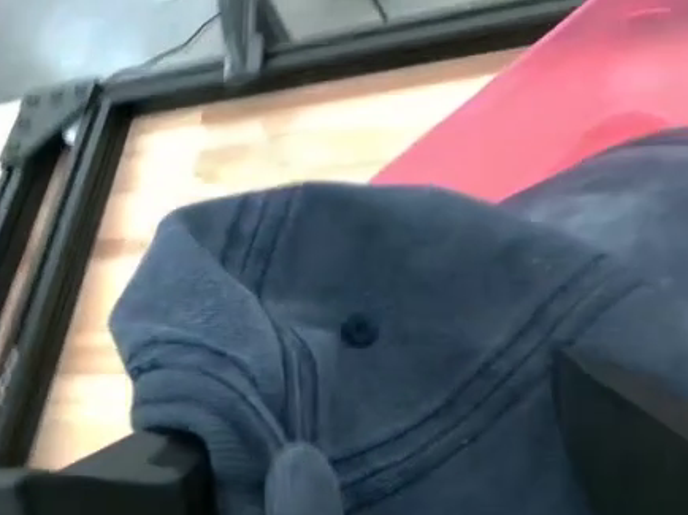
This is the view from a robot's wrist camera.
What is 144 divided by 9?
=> 16
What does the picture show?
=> A close view of a dark blue cap near a robot's gripper, with a flat pinkish-red item and a light wooden surface in a black frame behind it.
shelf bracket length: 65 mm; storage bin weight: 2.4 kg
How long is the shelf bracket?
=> 65 mm
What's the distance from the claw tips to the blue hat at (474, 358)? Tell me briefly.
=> From the end effector fingertips to the blue hat at (474, 358) it is 1.0 cm.
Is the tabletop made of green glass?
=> No, the surface looks like light-coloured wood.
